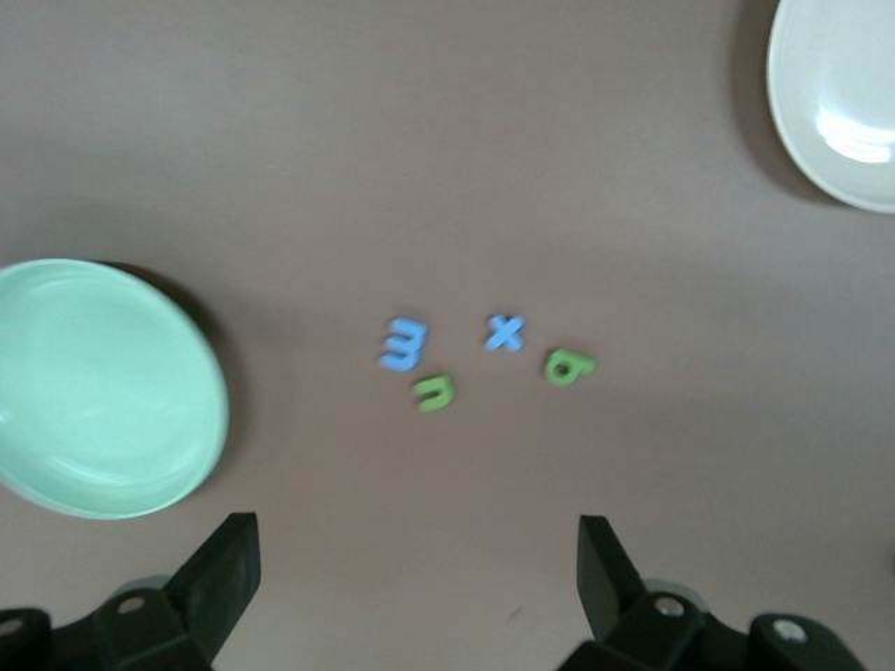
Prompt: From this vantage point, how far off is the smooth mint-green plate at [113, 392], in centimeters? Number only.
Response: 40.5

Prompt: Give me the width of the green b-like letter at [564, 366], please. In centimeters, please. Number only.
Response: 2.9

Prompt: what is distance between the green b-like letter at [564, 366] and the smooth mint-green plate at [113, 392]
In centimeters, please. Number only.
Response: 33.8

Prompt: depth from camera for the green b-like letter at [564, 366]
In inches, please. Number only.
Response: 15.9

